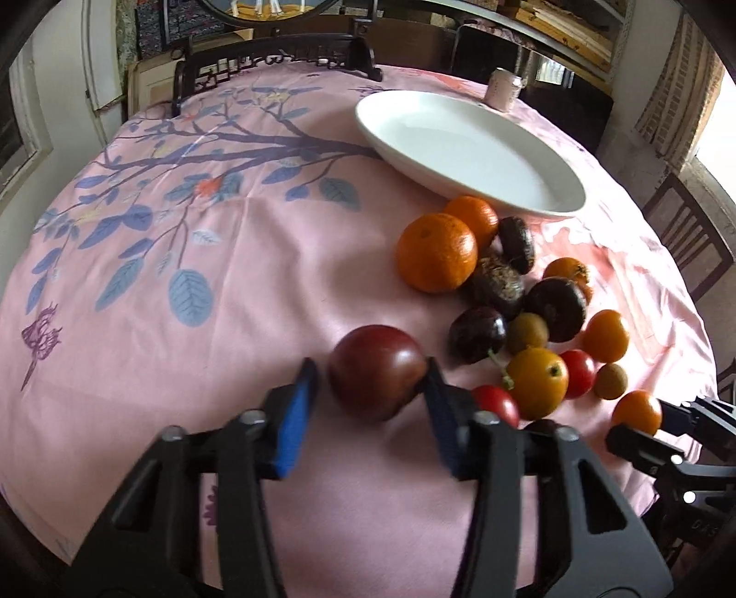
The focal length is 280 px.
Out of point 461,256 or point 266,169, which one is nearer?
point 461,256

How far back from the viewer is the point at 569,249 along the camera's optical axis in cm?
20.9

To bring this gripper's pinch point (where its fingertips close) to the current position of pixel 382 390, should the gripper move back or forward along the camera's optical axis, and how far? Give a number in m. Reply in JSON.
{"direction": "back", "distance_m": 0.032}

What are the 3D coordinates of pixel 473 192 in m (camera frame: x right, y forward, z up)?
(0.069, 0.170, 0.066)

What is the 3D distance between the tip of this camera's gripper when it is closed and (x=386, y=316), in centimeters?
3.0

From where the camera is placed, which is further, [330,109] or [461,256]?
[330,109]

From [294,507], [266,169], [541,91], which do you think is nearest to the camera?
[294,507]

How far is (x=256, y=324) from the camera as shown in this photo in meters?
0.14

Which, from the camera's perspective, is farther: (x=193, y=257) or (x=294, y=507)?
(x=193, y=257)

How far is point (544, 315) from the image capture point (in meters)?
0.14

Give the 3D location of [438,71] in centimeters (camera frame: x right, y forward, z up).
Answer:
(30.3, 91.7, 94.8)

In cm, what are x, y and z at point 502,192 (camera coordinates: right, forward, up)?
(12.4, 22.8, 9.1)

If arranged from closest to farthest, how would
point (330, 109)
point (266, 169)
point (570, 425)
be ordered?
point (570, 425), point (266, 169), point (330, 109)

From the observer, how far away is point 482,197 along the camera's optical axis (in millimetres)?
169

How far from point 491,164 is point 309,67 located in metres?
0.47

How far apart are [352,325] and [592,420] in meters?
0.16

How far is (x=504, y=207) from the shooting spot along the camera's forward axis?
170 millimetres

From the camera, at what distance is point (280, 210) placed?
18.3 centimetres

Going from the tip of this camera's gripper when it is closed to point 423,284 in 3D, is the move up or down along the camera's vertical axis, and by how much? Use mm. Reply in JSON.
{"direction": "up", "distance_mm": 39}

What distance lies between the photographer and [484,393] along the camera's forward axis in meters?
0.10

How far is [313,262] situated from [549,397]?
0.470 ft

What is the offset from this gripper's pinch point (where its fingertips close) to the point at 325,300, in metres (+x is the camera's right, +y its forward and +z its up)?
(-0.022, 0.018, 0.030)

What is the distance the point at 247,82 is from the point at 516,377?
22.43 inches

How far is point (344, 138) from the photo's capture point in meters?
0.25

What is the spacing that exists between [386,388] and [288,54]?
22.71 inches

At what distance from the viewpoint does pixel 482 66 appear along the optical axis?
838 millimetres

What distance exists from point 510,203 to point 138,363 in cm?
24.5
